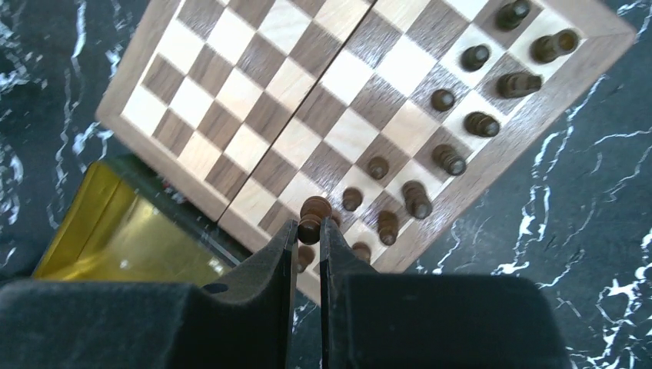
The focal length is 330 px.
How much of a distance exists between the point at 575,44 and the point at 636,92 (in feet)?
0.293

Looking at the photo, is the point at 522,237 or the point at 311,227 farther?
the point at 522,237

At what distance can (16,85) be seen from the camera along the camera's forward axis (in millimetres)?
325

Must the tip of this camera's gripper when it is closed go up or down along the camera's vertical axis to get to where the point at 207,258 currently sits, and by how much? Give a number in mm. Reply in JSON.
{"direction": "down", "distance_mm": 51}

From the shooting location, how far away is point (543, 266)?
265 millimetres

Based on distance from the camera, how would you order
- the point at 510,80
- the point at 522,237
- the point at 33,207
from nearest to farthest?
the point at 510,80 < the point at 522,237 < the point at 33,207

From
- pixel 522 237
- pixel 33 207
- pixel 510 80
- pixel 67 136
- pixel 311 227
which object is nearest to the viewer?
pixel 311 227

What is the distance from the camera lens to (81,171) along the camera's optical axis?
0.333m

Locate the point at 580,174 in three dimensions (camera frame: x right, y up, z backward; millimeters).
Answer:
(189, 10, -245)

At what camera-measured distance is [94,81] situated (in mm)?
307

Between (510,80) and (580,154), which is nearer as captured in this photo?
(510,80)

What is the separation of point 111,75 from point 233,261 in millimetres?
206

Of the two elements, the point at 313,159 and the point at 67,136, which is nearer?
the point at 313,159

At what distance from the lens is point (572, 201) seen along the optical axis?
25.0 centimetres

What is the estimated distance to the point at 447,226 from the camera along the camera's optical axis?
0.249 metres

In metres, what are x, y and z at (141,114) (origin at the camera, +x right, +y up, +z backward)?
(-0.155, 0.062, -0.277)

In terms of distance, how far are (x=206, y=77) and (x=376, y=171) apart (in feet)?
0.493

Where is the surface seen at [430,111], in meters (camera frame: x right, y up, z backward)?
(0.073, 0.054, -0.232)

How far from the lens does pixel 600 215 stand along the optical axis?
249mm

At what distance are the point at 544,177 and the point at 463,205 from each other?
0.227 ft

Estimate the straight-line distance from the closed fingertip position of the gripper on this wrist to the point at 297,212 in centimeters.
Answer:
12.1

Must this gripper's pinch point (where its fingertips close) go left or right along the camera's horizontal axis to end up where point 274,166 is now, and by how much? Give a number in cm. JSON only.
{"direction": "left", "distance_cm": 3.4}

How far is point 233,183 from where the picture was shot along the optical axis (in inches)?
10.79

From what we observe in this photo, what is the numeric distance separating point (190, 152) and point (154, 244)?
11.7cm

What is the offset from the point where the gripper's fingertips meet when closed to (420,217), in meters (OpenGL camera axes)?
(0.063, 0.000, -0.048)

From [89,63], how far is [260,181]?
0.661ft

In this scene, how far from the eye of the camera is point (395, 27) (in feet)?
0.737
